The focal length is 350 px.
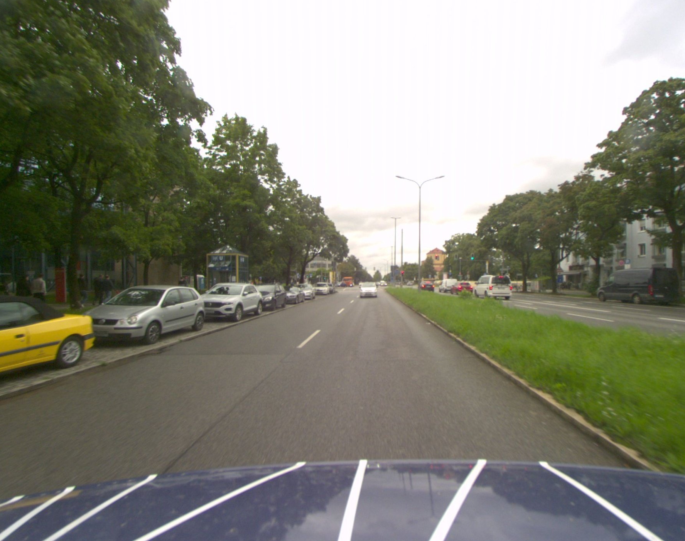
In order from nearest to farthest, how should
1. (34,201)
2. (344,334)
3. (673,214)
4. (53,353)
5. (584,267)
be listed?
(53,353) → (344,334) → (34,201) → (673,214) → (584,267)

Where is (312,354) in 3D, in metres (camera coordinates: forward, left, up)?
(8.02, 0.65, -1.94)

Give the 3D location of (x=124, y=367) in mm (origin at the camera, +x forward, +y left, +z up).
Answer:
(7557, 4505, -2031)

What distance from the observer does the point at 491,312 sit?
12.4m

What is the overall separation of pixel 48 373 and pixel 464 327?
29.5 feet

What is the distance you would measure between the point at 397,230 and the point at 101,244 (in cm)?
4929

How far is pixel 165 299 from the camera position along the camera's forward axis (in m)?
10.0

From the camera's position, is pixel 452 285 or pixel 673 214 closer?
pixel 673 214

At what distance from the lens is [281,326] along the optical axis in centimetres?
1357

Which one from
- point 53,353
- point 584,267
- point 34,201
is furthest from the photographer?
point 584,267

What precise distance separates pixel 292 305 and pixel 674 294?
25327mm

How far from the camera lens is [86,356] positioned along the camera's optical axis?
7.22m

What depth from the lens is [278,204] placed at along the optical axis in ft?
105

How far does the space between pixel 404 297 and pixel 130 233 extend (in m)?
18.3

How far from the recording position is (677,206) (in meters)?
22.3

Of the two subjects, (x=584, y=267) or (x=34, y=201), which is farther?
(x=584, y=267)

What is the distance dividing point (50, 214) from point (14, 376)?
14856 mm

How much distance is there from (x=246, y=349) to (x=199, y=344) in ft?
5.61

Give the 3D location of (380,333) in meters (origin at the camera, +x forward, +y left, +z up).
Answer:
(10.81, -1.24, -1.98)

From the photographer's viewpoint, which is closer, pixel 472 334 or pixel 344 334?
pixel 472 334

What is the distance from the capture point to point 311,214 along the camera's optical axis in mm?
43382

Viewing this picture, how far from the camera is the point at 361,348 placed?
8.70 meters

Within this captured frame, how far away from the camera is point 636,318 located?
541 inches
